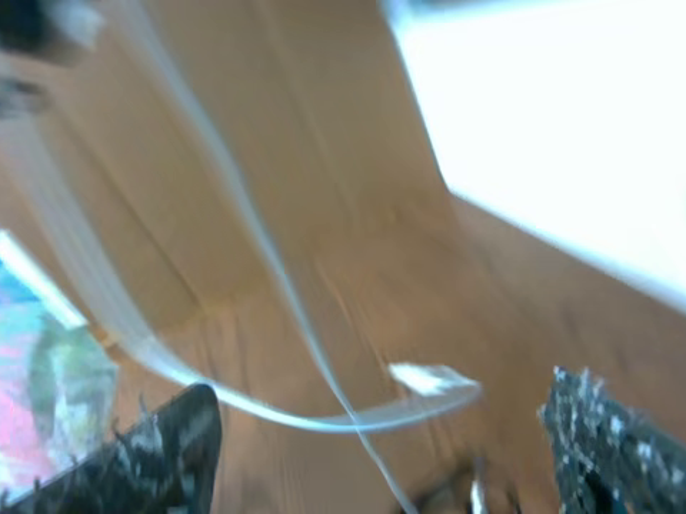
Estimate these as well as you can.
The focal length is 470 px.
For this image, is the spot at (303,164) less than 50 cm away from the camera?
No
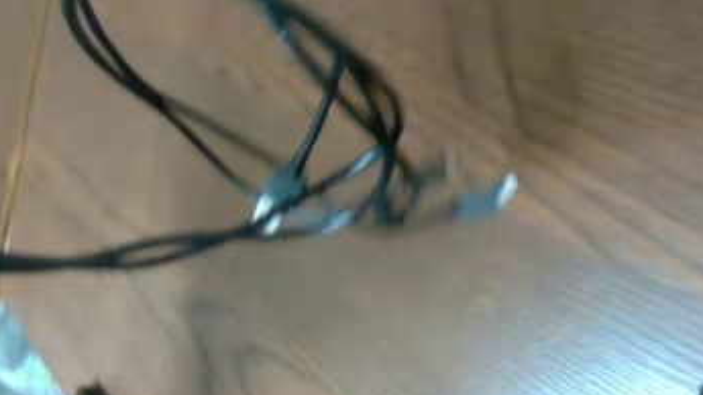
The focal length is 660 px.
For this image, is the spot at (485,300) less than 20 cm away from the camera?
No
